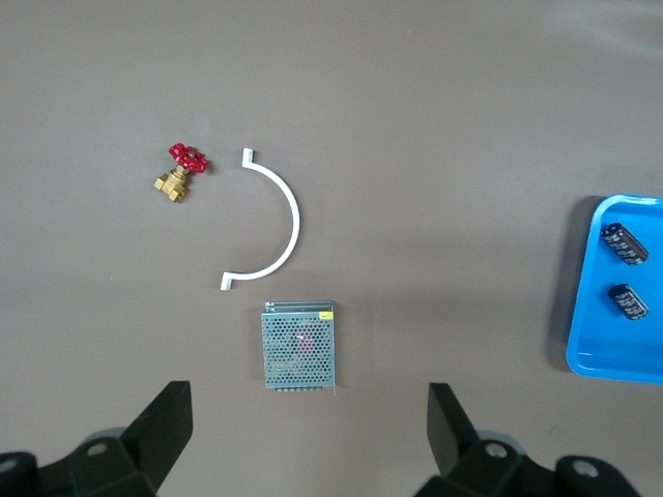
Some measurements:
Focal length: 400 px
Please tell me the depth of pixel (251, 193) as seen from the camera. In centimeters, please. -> It's about 57 centimeters away.
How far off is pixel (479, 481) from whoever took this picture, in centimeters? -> The camera is 9 centimeters from pixel (479, 481).
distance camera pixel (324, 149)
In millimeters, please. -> It's roughly 559 millimeters from the lens.
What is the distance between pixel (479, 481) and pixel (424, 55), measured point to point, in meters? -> ~0.56 meters
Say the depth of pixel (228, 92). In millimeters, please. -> Approximately 547 millimeters.
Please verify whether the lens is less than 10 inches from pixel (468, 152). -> no
